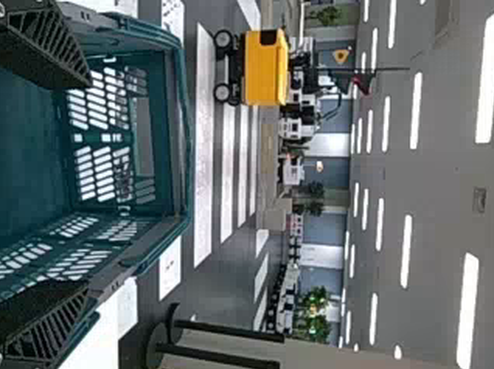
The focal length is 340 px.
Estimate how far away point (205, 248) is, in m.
3.510
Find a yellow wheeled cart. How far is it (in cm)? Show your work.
Position in the image: (255, 50)
Edges: (251, 31), (251, 104)
Size in the image = 104 - 31 = 73 px
Physical size ~ 70.9 cm
Distance from the camera = focal length * physical size / size in the image = 340 * 70.9 / 73 = 330.2 cm
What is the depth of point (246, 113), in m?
5.152
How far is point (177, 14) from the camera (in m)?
2.536
